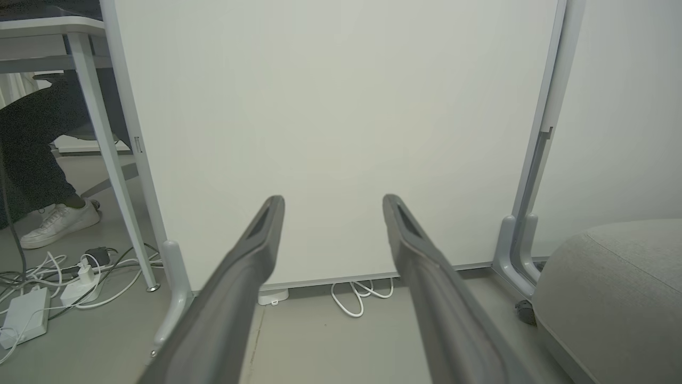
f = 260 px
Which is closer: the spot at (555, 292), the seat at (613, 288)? seat at (613, 288)
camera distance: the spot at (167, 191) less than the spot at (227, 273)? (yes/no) no
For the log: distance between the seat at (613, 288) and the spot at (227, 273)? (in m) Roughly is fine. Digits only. 0.62
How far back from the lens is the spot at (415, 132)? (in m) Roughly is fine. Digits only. 0.64
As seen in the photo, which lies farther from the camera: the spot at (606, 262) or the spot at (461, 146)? spot at (461, 146)
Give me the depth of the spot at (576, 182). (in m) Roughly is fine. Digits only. 0.76
